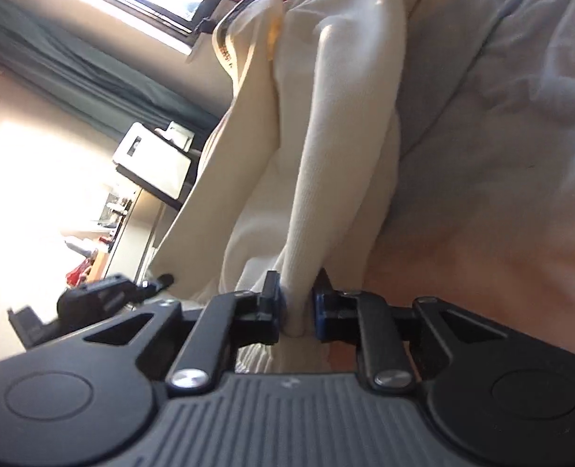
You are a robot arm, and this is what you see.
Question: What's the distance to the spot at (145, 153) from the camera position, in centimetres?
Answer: ~148.6 cm

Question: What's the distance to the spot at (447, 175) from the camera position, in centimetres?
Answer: ~20.1 cm

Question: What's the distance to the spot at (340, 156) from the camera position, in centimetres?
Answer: ~12.6 cm

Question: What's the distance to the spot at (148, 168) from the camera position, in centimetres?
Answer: ~146.6 cm

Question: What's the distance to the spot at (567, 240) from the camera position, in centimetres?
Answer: ~11.9 cm

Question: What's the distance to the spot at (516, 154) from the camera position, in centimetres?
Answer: ~15.9 cm

